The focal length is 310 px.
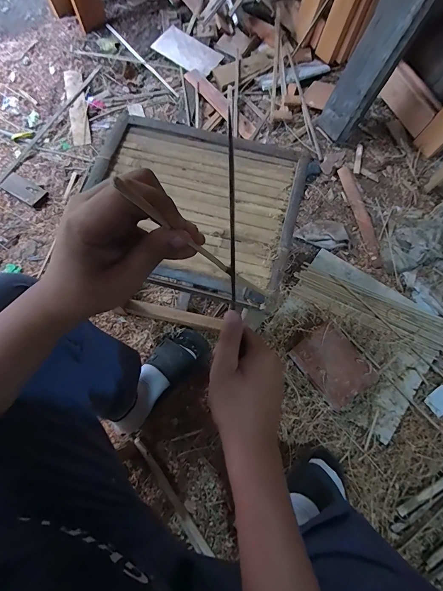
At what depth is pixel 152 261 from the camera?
222mm

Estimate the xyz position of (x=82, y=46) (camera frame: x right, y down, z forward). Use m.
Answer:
(-0.551, -0.988, 1.244)

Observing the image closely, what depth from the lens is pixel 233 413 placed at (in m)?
0.289

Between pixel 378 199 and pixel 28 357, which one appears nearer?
pixel 28 357

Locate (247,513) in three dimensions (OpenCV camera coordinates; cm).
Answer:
(2.3, 19.6, 28.1)

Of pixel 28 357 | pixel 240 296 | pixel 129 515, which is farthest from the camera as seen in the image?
pixel 240 296

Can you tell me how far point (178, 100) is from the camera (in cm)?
115.8

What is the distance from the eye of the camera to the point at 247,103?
45.12 inches

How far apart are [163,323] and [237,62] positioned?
1037mm

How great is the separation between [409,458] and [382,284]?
17.50 inches

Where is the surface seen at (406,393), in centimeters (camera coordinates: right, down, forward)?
(46.8, 24.9, 79.5)

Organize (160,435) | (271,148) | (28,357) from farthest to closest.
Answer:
(160,435), (271,148), (28,357)

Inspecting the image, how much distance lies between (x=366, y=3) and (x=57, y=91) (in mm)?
1112

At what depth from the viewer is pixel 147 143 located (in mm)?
641

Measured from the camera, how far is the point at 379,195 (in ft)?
3.232

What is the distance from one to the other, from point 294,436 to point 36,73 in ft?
5.089

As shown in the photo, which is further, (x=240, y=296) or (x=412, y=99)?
(x=412, y=99)

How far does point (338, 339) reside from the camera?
2.551ft

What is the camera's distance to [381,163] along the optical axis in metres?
1.022

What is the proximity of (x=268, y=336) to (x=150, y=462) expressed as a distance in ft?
1.390

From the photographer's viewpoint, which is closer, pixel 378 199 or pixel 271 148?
pixel 271 148

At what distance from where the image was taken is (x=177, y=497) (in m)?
0.741

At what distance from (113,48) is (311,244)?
3.688 ft
